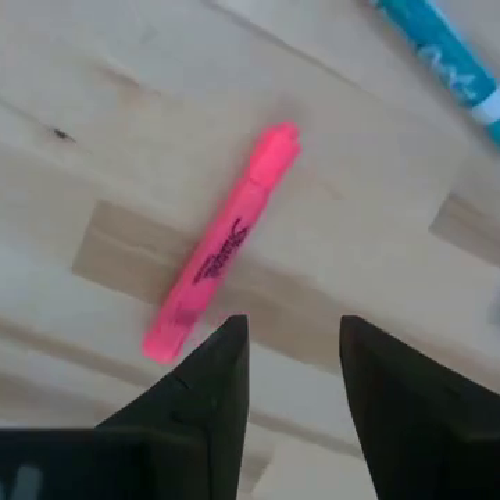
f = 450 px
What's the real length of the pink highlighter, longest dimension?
Around 12.3 cm
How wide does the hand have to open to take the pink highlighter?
Around 1.5 cm
